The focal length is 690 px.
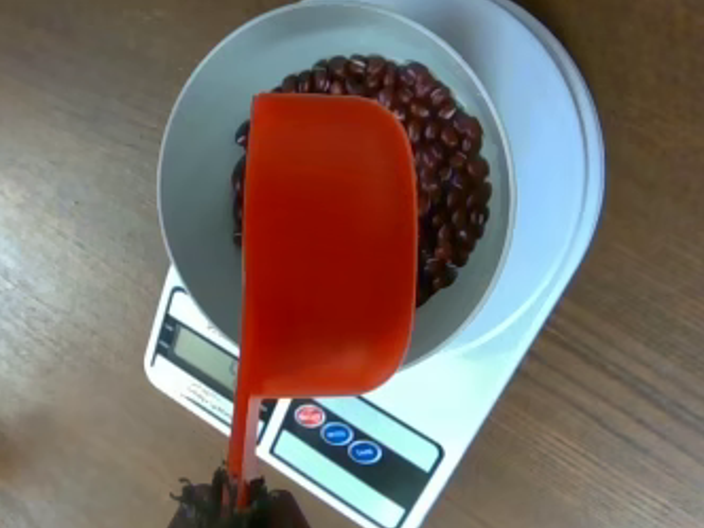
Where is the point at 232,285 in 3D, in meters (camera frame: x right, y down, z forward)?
(-0.045, 0.008, 0.251)

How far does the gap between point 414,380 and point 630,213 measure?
103mm

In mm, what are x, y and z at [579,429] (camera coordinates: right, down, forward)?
(90, 67, 292)

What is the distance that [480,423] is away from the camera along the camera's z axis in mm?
284

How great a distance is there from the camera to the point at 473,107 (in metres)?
0.225

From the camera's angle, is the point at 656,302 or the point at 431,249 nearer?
the point at 431,249

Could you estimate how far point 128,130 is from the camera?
0.337 meters

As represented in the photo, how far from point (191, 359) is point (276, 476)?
7.4 cm

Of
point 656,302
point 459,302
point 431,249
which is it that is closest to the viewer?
point 459,302

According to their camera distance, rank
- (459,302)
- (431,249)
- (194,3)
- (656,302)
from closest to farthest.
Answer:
(459,302), (431,249), (656,302), (194,3)

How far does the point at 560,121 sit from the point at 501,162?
0.036 m

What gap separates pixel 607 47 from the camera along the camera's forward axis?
0.263 meters

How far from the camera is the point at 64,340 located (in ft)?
1.236

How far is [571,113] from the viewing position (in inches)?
9.31

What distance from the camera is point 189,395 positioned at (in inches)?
13.14

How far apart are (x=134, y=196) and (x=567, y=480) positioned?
0.783 ft

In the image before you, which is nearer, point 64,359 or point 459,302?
point 459,302

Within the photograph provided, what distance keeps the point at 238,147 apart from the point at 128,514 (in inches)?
9.53

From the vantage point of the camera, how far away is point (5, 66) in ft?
1.166

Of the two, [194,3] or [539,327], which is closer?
[539,327]

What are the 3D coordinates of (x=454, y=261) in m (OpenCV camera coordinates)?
(0.035, -0.001, 0.250)

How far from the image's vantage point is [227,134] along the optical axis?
0.828 ft

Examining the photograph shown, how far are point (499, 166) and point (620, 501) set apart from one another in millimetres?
156
